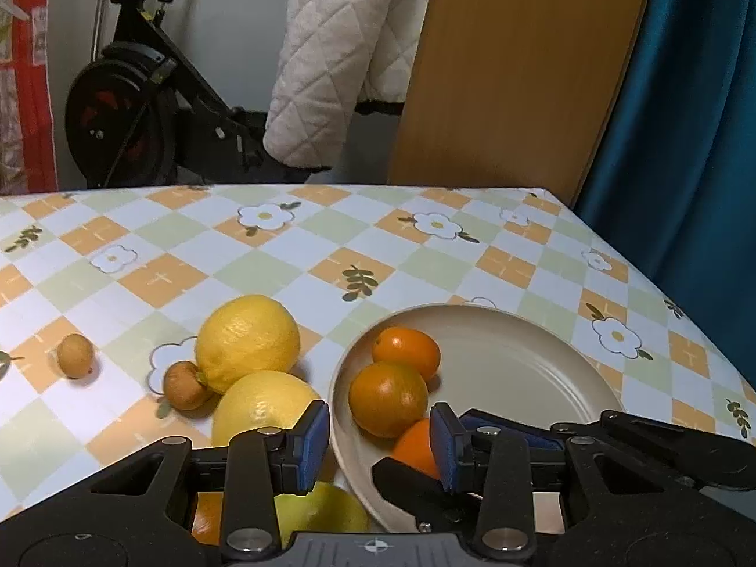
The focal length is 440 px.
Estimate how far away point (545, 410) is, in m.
0.27
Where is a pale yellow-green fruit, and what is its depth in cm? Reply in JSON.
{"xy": [249, 334], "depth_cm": 22.5}
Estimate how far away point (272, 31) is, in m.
1.07
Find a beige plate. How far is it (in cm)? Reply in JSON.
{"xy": [504, 366], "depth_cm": 29.8}
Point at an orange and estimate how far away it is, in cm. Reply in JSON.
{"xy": [388, 394], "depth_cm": 22.0}
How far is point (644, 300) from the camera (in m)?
0.43
